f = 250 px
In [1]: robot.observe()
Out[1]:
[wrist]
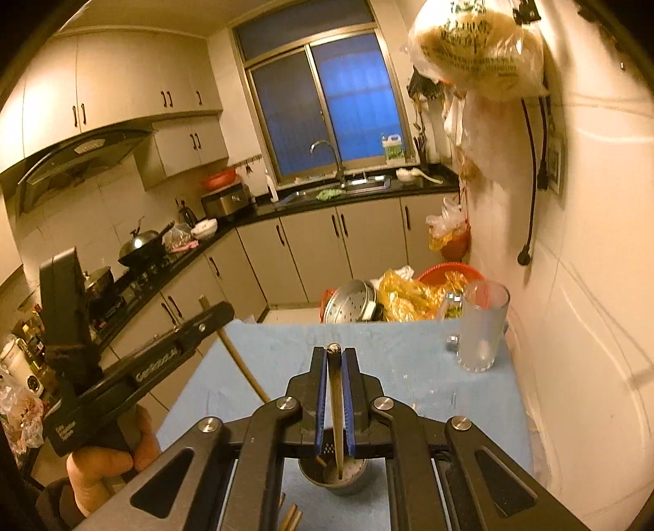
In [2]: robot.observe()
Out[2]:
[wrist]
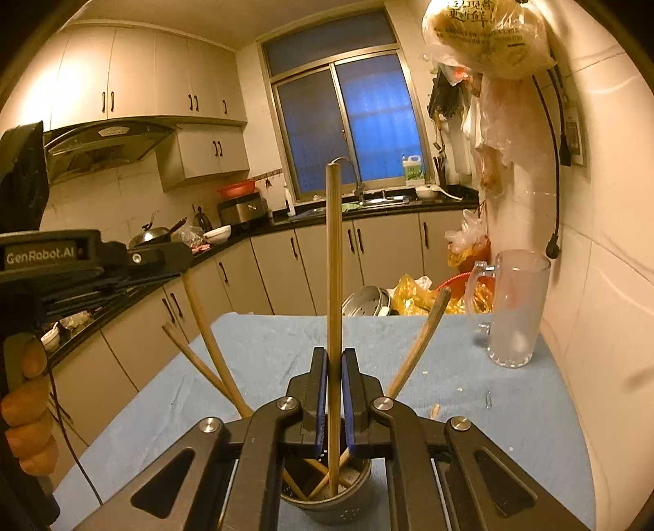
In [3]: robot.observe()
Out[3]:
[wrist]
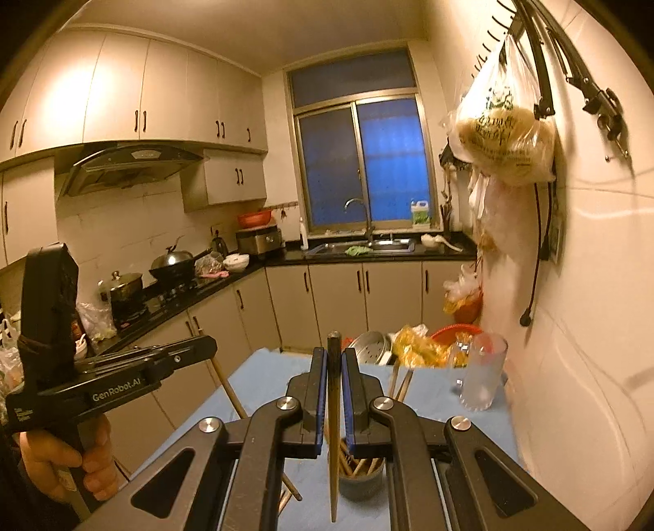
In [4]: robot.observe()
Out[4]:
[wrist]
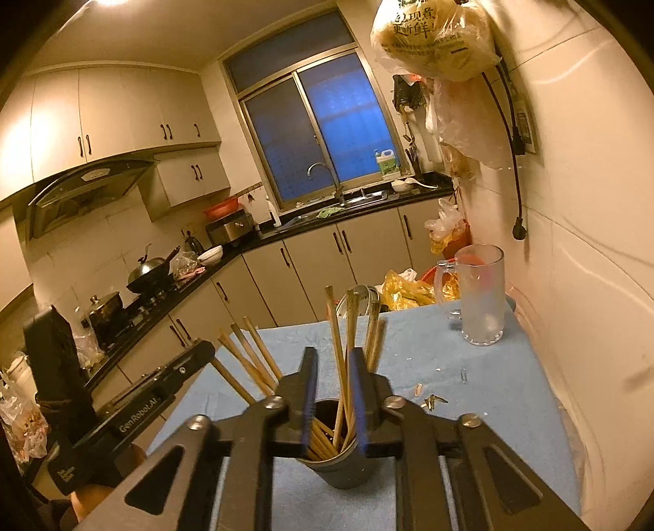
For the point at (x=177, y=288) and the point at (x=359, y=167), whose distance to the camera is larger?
the point at (x=359, y=167)
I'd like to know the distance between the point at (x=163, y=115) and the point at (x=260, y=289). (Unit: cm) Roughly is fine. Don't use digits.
one hundred fifty-five centimetres
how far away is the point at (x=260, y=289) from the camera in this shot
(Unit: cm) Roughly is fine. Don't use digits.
one hundred seventy-nine centimetres
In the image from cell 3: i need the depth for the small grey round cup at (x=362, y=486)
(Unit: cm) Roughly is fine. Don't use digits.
twenty-seven centimetres
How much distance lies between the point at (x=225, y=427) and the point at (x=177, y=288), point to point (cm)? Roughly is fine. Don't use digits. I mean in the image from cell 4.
one hundred forty-one centimetres
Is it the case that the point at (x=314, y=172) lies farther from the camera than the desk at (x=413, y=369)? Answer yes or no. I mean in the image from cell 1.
yes
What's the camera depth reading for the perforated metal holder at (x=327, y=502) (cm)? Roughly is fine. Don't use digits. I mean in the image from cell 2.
twelve centimetres
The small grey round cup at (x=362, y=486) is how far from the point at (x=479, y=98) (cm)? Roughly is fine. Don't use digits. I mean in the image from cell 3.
seventy-two centimetres
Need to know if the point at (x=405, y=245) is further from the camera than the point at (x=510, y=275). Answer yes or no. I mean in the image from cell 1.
yes
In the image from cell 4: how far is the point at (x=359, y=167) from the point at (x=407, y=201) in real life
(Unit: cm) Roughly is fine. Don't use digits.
seventy-six centimetres
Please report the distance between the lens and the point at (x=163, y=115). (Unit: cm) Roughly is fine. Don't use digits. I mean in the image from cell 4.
one hundred seventeen centimetres
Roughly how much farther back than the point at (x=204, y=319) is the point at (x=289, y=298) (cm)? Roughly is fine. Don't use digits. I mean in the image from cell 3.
fifty-six centimetres
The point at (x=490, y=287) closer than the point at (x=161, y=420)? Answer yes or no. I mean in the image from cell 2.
no
